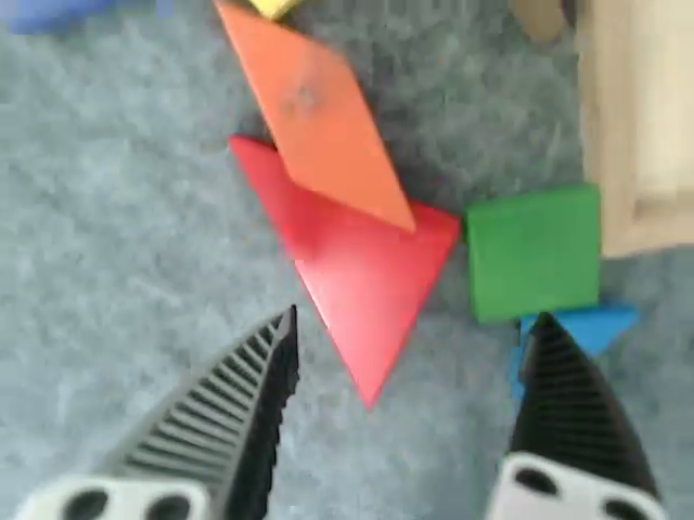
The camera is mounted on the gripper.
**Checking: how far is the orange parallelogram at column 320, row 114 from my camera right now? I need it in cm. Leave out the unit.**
12.5

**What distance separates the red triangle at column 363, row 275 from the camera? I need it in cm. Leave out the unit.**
13.9

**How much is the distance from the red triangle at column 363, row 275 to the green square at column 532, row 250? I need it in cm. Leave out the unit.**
4.9

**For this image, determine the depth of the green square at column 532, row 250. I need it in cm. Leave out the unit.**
14.0

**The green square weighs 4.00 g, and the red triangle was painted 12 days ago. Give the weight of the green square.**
4.00 g

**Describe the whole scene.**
A gripper with two dark, ridged fingers hovers over several brightly coloured flat shapes, including a red triangle, an orange parallelogram and a green square. Blue pieces and a bit of yellow are also partly in view. Part of a light wooden tray or frame is at the upper right.

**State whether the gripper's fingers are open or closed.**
The gripper's fingers are open, with a gap between them.

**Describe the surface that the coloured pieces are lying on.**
They are on a mottled grey surface.

